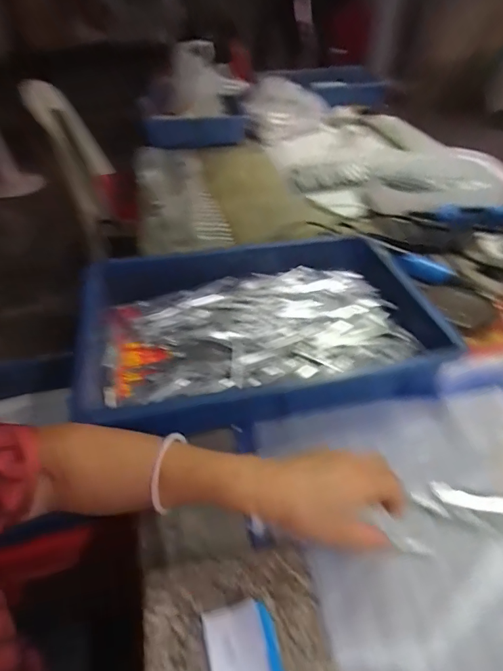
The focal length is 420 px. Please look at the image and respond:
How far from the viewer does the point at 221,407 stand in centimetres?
42.5

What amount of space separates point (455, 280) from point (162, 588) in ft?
1.939

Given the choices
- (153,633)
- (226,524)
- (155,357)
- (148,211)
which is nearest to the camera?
(153,633)

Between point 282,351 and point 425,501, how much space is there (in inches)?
8.98

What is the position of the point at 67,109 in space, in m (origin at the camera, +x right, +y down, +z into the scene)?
(-0.641, -0.788, 1.450)

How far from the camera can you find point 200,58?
1.466m

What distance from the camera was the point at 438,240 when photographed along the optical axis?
0.779 meters

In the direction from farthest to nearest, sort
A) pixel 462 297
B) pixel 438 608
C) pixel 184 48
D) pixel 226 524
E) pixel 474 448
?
pixel 184 48 > pixel 462 297 > pixel 474 448 > pixel 226 524 > pixel 438 608

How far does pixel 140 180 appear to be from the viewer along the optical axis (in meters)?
1.077

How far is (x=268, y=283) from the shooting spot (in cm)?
64.3

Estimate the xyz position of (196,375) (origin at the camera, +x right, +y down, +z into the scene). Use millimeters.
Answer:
(-67, 48, 506)

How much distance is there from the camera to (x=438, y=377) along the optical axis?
51.5 cm

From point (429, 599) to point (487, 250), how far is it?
58.9cm

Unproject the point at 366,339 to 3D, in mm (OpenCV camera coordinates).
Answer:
(150, 5, 546)

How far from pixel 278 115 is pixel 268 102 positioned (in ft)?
0.150

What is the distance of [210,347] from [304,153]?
0.833m

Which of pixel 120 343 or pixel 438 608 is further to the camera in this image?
pixel 120 343

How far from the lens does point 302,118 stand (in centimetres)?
123.8

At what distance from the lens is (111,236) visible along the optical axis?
4.842ft

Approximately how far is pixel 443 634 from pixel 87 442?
1.086 feet

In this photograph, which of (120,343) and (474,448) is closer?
(474,448)

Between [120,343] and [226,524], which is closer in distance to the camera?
[226,524]

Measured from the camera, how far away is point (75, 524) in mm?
576
